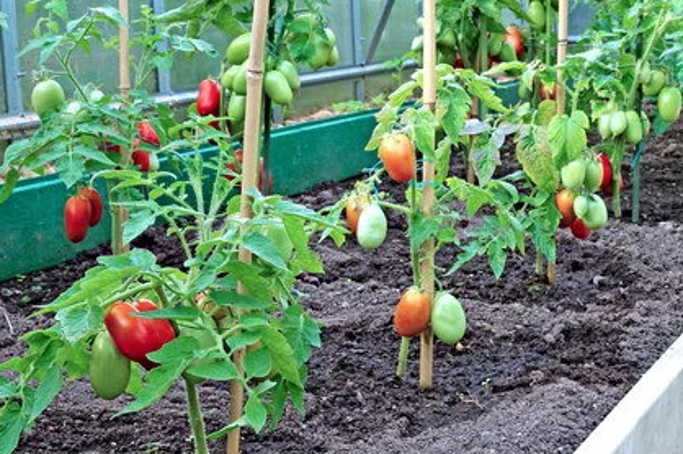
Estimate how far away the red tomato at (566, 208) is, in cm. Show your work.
Edge pixels: (563, 189), (567, 228)
Real size ≈ 11.6 cm
Size in pixels = √((567 - 563)² + (228 - 189)²) = 39 px
Focal length ≈ 1170 px
Distance = focal length · real size / size in pixels = 1170 · 11.6 / 39 = 348.0 cm
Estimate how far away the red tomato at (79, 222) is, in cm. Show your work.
Edge pixels: (76, 195), (76, 243)
Real size ≈ 13.4 cm
Size in pixels = 243 - 195 = 48 px
Distance = focal length · real size / size in pixels = 1170 · 13.4 / 48 = 326.6 cm
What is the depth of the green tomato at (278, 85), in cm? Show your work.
Edge pixels: (268, 70), (286, 106)
Real size ≈ 9.9 cm
Size in pixels = √((286 - 268)² + (106 - 70)²) = 40 px
Distance = focal length · real size / size in pixels = 1170 · 9.9 / 40 = 289.6 cm
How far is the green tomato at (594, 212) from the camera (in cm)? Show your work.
Edge pixels: (594, 194), (594, 230)
Real size ≈ 10.5 cm
Size in pixels = 230 - 194 = 36 px
Distance = focal length · real size / size in pixels = 1170 · 10.5 / 36 = 341.2 cm
